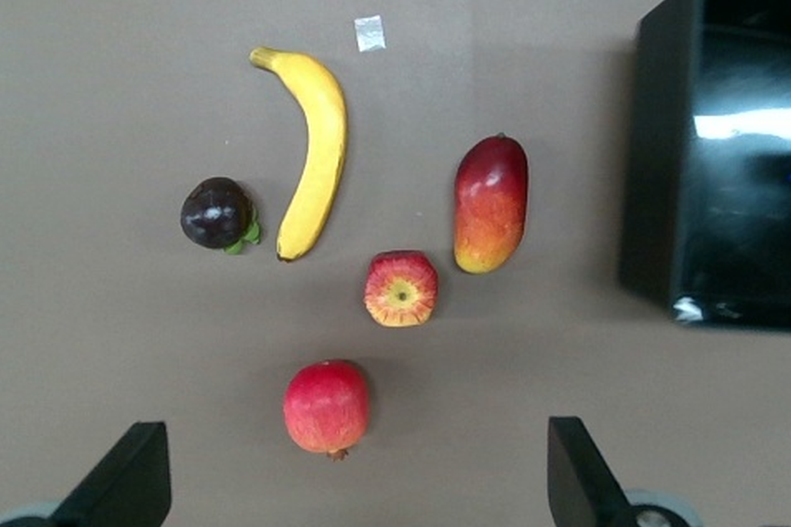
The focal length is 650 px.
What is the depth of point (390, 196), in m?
0.59
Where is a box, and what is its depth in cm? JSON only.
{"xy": [775, 199], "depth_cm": 58.3}
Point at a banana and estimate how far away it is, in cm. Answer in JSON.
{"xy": [310, 83], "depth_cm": 55.4}
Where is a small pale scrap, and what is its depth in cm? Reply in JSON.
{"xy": [370, 27], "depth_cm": 57.9}
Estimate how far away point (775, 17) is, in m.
0.52
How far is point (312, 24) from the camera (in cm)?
57.8
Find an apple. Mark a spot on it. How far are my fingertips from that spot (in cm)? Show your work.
Where the fingertips would meet: at (362, 434), depth ≈ 16.4 cm
Apple: at (403, 279), depth ≈ 54.3 cm
Ahead = object depth - fingertip depth = 54.3 - 16.4 = 37.9 cm
Right of the fingertips ≈ 1.1 cm
Down from the fingertips ≈ 1.2 cm
Total distance = √(ahead² + right² + down²) = √(37.9² + 1.1² + 1.2²) = 37.9 cm
